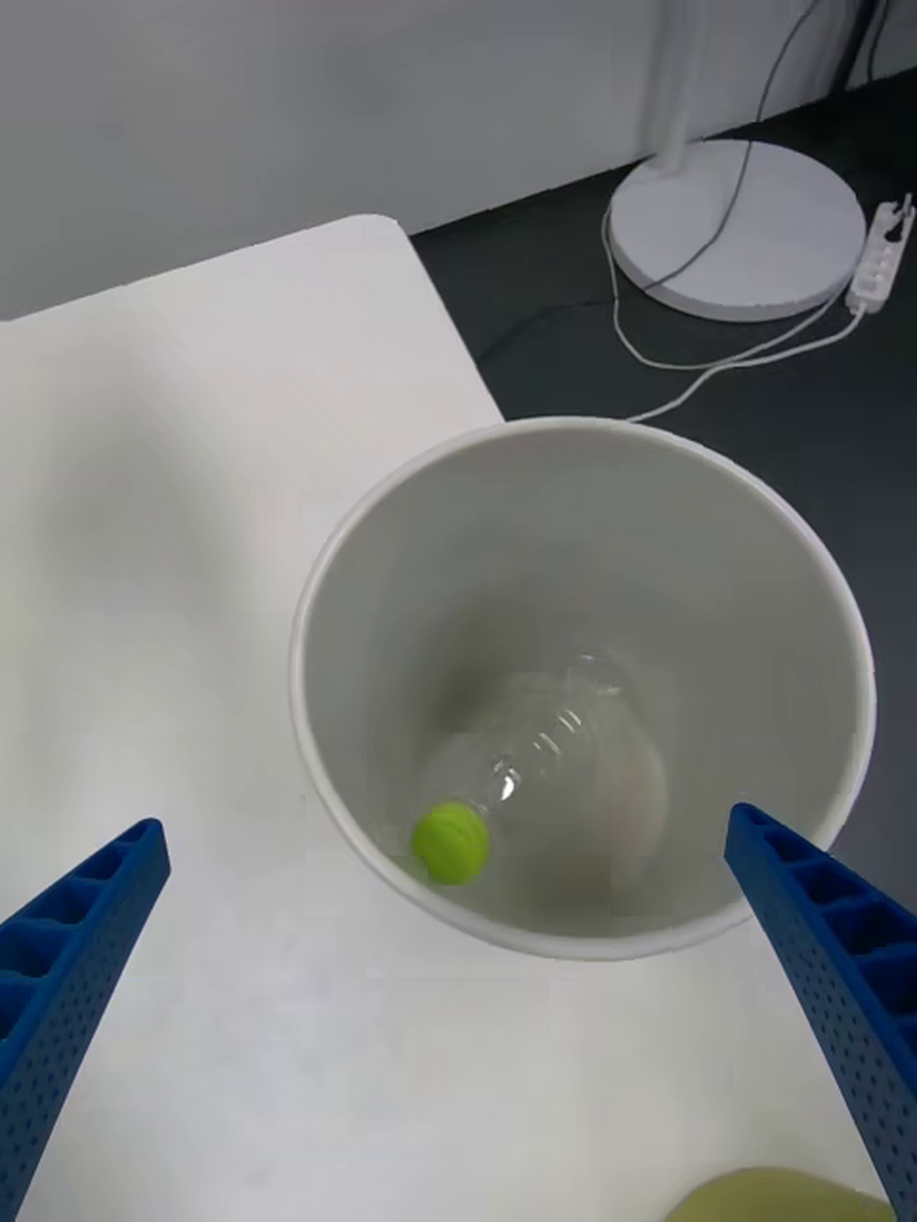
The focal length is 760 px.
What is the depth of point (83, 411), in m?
0.636
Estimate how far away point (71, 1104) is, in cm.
41.3
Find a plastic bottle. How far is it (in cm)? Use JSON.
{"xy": [533, 768], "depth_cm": 48.3}
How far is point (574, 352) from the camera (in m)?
1.608
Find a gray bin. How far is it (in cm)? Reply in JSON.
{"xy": [365, 575], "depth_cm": 31.7}
